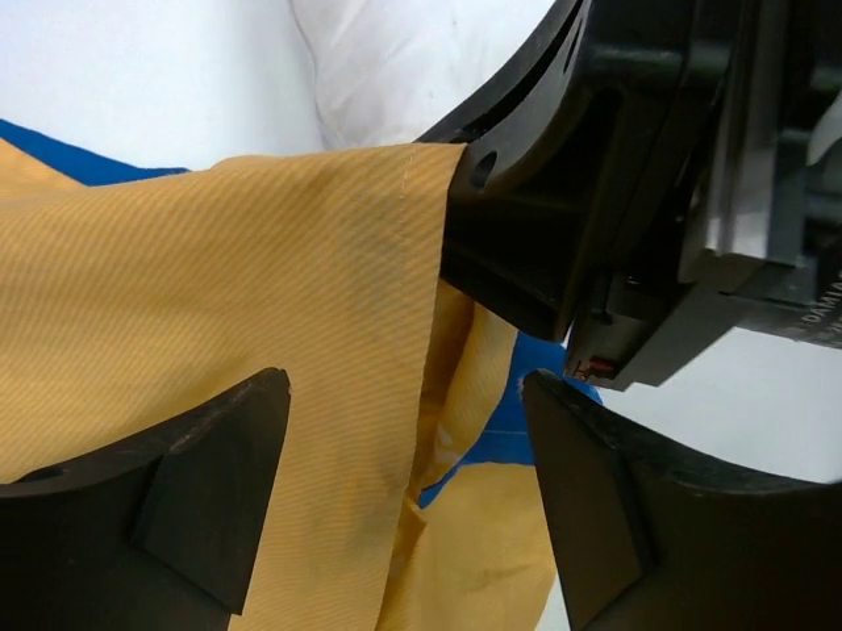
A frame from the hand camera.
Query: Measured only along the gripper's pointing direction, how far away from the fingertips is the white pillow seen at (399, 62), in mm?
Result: 194
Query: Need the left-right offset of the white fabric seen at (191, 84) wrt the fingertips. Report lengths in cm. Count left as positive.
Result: 17
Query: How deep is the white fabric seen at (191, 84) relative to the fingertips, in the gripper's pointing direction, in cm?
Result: 30
